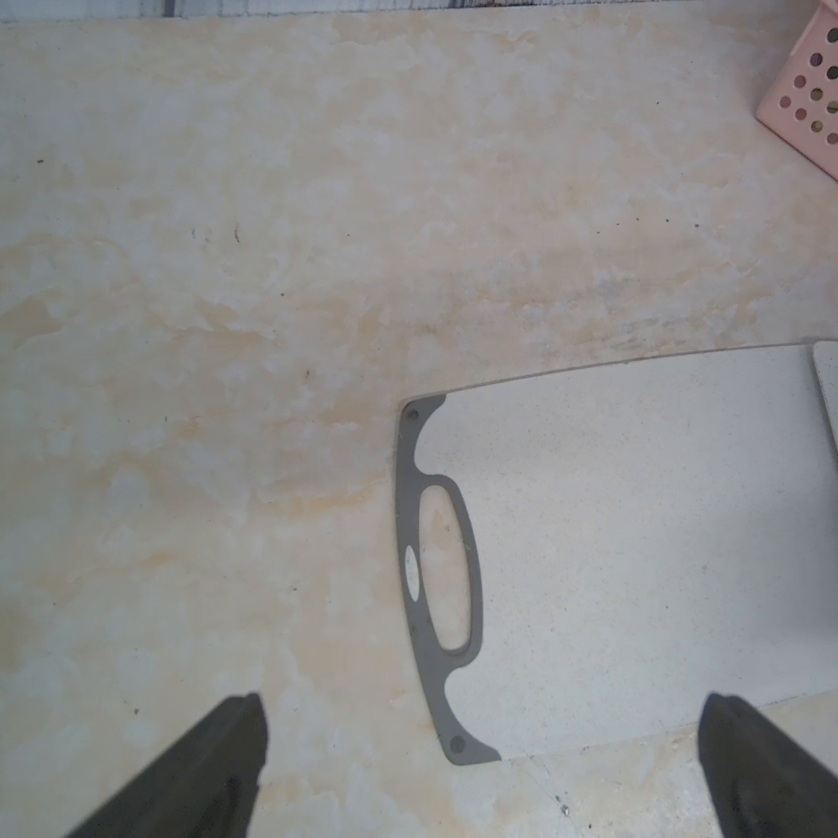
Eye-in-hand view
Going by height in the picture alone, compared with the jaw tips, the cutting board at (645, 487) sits higher.
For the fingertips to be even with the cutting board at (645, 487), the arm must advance 18 centimetres.
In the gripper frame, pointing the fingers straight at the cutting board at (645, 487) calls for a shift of 11 centimetres right and 7 centimetres down.
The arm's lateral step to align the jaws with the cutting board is 11 centimetres right.
